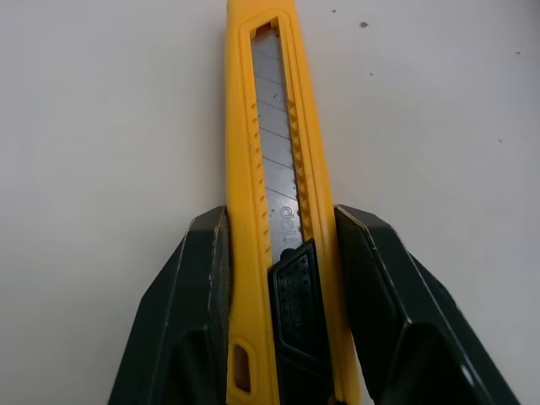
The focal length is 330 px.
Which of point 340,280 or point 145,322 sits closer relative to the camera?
point 145,322

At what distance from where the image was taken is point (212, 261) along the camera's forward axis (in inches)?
2.63

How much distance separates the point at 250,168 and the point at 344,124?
3.7 centimetres

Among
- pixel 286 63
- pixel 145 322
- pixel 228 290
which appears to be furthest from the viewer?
pixel 286 63

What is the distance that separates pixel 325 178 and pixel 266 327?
0.042 meters

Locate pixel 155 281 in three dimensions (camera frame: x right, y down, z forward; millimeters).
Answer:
(-23, 16, 65)

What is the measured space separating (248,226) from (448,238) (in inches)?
2.46

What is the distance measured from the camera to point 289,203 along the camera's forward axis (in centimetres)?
9.2

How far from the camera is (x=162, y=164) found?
10.6cm

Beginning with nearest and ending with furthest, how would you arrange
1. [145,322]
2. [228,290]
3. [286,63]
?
[145,322], [228,290], [286,63]

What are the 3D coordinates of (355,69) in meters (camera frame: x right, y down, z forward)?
(0.031, -0.047, 0.117)

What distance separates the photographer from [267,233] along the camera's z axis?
3.46 inches

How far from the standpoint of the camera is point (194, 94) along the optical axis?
0.113 metres

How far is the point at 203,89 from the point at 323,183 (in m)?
0.055

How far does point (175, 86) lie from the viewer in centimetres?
11.4

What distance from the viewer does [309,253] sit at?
85mm

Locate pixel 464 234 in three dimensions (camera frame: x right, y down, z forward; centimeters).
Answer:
(6.1, 1.0, 10.3)

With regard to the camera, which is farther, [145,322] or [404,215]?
[404,215]

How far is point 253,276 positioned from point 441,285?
4.2 cm

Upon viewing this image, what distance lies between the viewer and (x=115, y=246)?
0.324 ft

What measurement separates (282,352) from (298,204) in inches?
1.50

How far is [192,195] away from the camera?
0.101 m

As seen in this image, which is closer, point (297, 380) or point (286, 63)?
point (297, 380)
